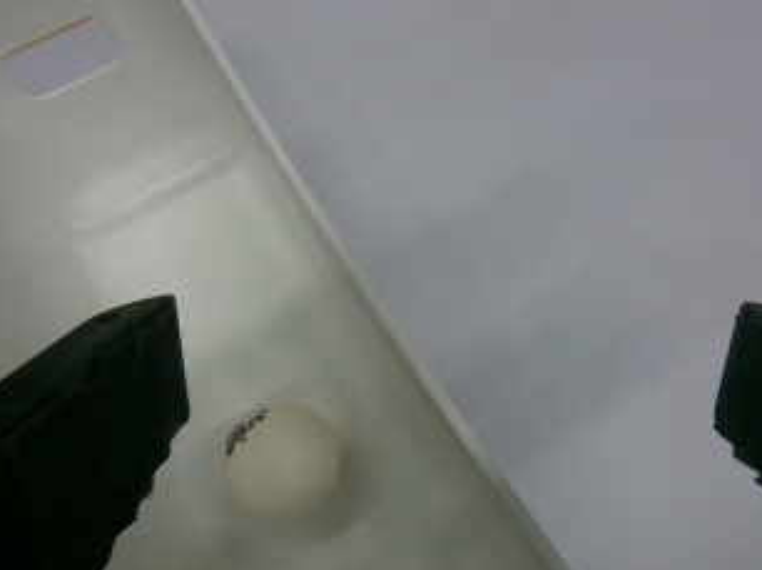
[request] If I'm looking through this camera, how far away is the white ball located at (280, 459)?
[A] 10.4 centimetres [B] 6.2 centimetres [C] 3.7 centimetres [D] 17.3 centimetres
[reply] D
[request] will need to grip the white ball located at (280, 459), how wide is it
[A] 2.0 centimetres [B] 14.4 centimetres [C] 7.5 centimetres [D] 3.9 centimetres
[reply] D
